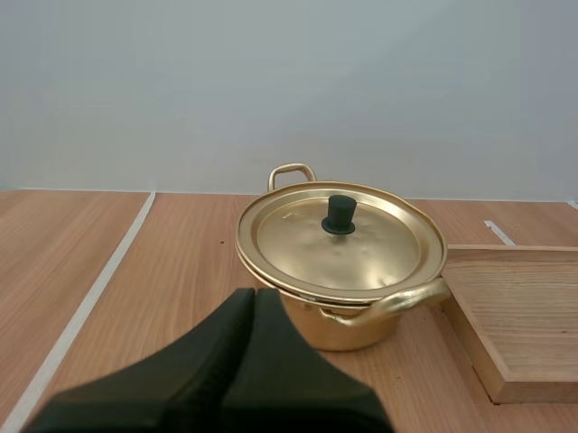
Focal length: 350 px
<question>The spot at (531, 110) — depth?</question>
<answer>Close to 45.1 cm.</answer>
<question>The spot at (438, 21) — depth?</question>
<answer>Close to 39.0 cm.</answer>
<question>The spot at (186, 118) — depth?</question>
<answer>Close to 43.5 cm.</answer>
<question>The spot at (281, 224) — depth?</question>
<answer>Close to 29.8 cm.</answer>
<question>The spot at (81, 24) — depth?</question>
<answer>Close to 37.5 cm.</answer>
<question>The spot at (456, 273) — depth?</question>
<answer>Close to 35.2 cm.</answer>
<question>Please estimate how far the spot at (491, 393) lies from the spot at (81, 24).</question>
<answer>Around 51.3 cm.</answer>
<question>distance the spot at (531, 110) and the spot at (456, 273)</question>
<answer>Around 26.3 cm, point to point.</answer>
